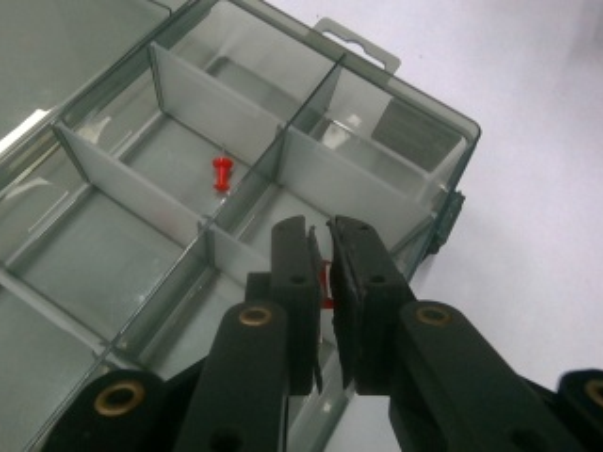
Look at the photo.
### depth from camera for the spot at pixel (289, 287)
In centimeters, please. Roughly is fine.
Its depth is about 7 centimeters.

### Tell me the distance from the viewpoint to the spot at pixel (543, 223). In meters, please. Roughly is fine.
I'd say 0.21 meters.

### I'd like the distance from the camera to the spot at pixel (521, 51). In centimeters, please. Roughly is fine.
I'd estimate 25 centimeters.

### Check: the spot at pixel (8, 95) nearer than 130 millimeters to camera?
nope

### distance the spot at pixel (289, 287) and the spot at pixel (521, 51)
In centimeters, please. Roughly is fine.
25 centimeters or so.

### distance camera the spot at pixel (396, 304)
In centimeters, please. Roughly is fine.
The spot at pixel (396, 304) sits about 7 centimeters away.

